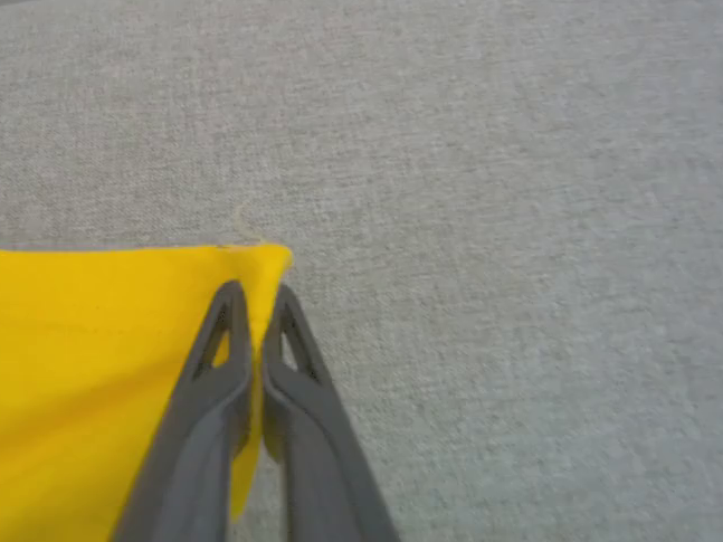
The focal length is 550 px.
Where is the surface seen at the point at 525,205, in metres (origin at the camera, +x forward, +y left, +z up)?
(0.162, -0.043, 0.018)

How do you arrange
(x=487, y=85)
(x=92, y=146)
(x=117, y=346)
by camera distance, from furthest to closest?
(x=487, y=85)
(x=92, y=146)
(x=117, y=346)

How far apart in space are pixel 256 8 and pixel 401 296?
0.109 meters

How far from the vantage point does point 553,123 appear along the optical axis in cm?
17.3

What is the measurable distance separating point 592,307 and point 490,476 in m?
0.050

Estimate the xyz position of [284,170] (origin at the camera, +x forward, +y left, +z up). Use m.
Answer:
(0.155, 0.021, 0.028)

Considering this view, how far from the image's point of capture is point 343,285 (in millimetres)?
146

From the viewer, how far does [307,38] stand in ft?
0.573

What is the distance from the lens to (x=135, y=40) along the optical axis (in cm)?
16.7

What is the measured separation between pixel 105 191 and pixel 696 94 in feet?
0.579

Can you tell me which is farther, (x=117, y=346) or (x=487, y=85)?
(x=487, y=85)

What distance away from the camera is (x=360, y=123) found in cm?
16.4

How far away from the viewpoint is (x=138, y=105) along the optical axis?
0.513 feet

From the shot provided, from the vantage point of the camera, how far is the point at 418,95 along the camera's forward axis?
0.559ft

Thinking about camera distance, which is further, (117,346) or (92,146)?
(92,146)

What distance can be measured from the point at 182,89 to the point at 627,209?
0.426 ft

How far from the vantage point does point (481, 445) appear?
0.140m

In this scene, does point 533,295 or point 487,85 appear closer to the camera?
point 533,295

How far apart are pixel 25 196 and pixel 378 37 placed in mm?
119

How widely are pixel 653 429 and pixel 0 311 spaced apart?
16.3 cm

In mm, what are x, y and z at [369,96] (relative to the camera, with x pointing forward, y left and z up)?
(168, -2, 52)

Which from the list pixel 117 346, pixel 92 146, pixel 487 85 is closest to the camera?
pixel 117 346

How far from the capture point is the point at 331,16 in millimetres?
180
